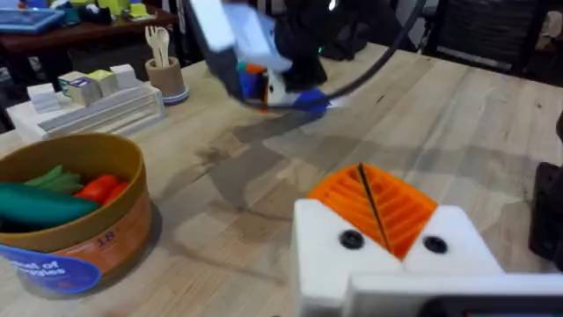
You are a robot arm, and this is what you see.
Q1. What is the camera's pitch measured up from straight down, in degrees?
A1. 53

